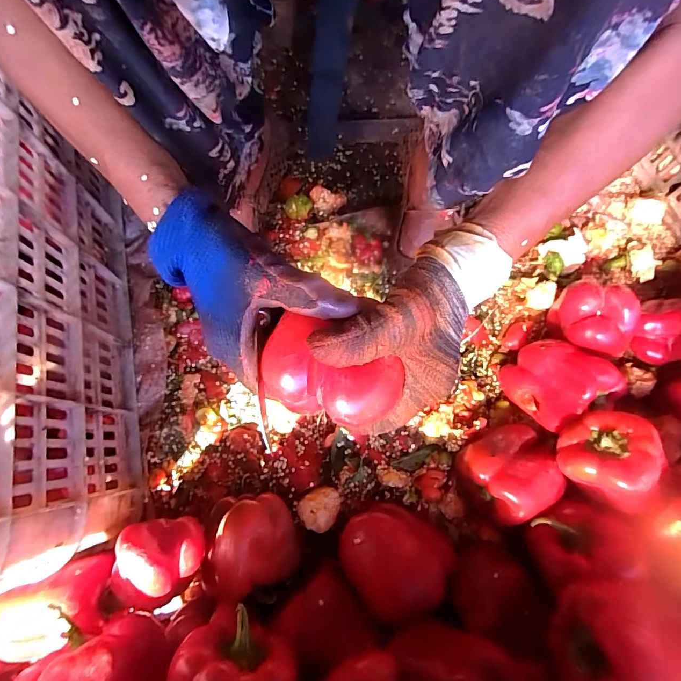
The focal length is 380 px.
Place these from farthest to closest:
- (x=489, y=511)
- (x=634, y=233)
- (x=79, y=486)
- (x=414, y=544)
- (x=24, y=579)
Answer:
(x=634, y=233) > (x=489, y=511) > (x=414, y=544) > (x=79, y=486) > (x=24, y=579)

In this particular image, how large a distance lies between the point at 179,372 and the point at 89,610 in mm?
238

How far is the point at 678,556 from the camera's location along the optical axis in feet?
1.008

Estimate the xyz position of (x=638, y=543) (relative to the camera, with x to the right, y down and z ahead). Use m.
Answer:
(0.256, 0.174, 0.323)

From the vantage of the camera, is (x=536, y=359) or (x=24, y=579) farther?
(x=536, y=359)

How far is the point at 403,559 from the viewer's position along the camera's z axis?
0.344 meters

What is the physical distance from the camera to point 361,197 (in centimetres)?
52.8

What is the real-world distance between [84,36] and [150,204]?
84 mm

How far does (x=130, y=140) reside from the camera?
0.230m

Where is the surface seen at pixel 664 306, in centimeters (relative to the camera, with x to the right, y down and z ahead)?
(37.5, -3.9, 43.9)

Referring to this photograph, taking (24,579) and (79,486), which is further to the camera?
(79,486)

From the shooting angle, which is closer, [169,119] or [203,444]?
[169,119]

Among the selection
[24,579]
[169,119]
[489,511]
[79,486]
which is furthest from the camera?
[489,511]

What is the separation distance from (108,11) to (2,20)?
0.114m

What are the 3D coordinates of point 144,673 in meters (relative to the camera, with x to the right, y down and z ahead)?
(-0.151, 0.256, 0.286)

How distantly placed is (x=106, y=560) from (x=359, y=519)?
0.239 meters

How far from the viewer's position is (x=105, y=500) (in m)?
0.355

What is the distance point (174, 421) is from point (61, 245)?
0.213m

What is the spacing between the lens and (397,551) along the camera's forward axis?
1.141 feet

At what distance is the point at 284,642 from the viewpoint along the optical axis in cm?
30.2

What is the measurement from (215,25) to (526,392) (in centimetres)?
41.0

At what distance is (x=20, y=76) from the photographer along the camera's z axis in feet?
0.731

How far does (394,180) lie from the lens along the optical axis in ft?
1.781
